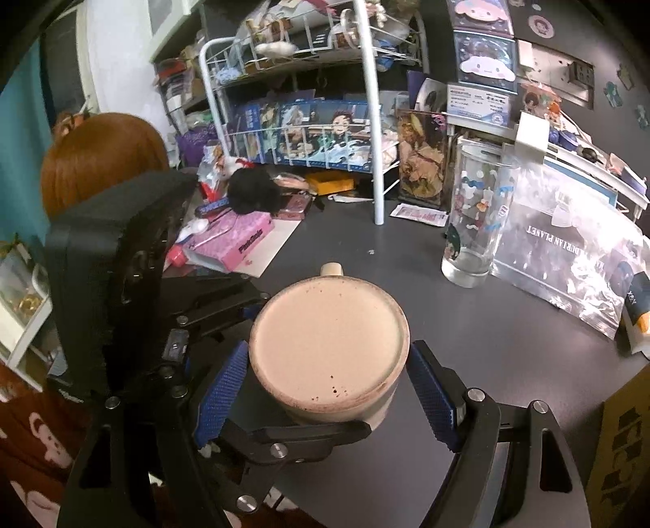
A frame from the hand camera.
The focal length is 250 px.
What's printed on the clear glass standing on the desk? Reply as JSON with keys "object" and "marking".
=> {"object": "clear glass", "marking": "small colourful figures"}
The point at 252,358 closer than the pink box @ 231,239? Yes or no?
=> Yes
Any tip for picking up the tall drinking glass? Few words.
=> Grip gently, it's breakable.
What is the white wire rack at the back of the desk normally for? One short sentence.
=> It holds and organises small items on its tiers.
